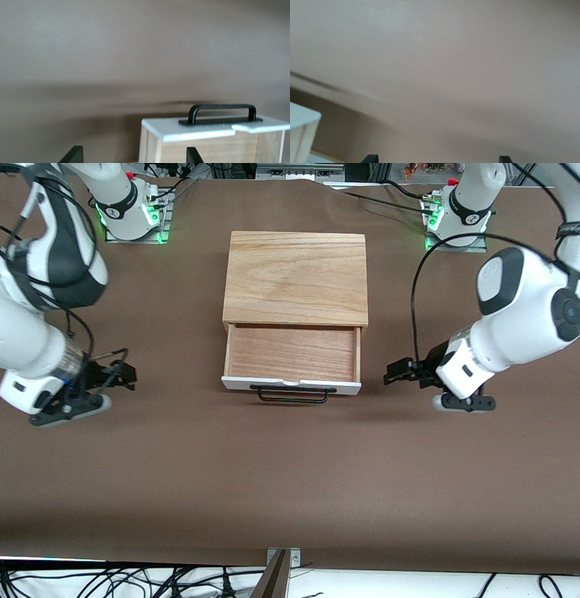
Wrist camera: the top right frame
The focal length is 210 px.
Query: Please tell me the depth of the drawer seen at 298,141 as seen from the camera. I need it in m. Roughly is fine. Just the number.
Result: 0.30
Query: The drawer seen at 298,141 is on the left or the right of the end effector?
Result: left
